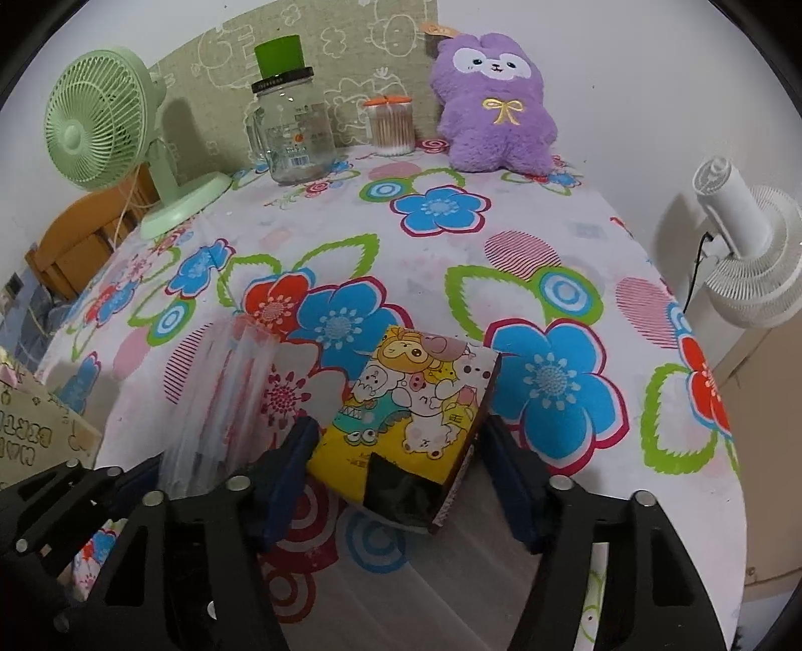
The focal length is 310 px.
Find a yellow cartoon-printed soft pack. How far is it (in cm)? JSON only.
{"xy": [394, 450], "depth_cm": 9.8}
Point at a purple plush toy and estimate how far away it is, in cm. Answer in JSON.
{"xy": [496, 123], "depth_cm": 24.4}
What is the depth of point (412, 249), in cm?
20.4
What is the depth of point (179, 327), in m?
0.187
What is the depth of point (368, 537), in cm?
10.0
